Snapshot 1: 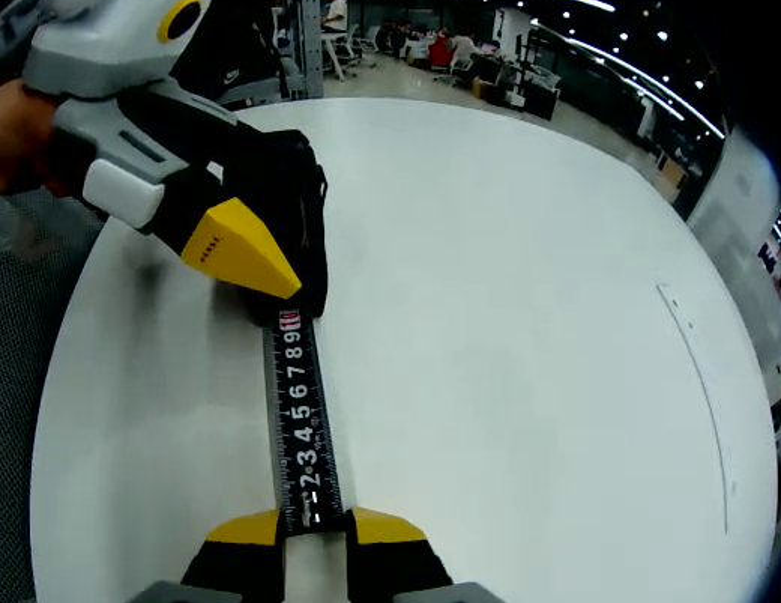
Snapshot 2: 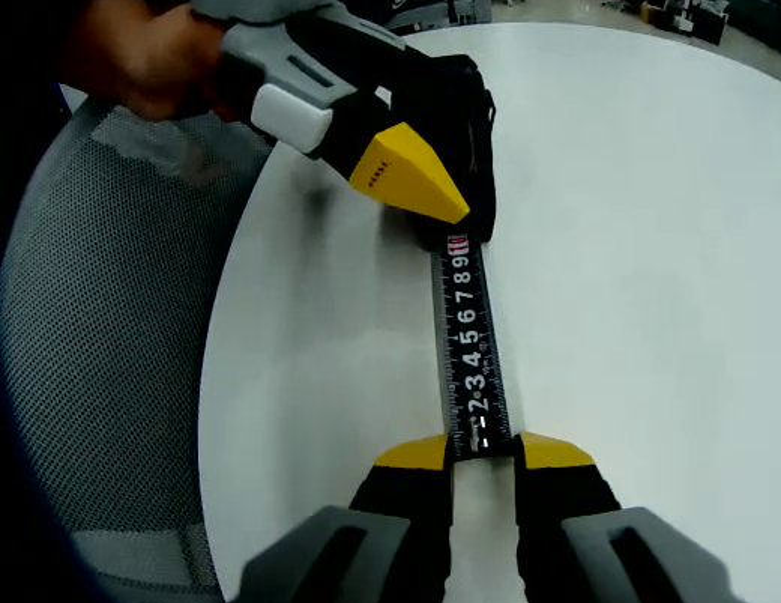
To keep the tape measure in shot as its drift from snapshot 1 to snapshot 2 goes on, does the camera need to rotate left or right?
Right
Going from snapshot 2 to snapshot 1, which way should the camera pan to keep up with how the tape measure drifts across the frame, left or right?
Left
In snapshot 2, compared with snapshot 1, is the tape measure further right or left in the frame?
Right
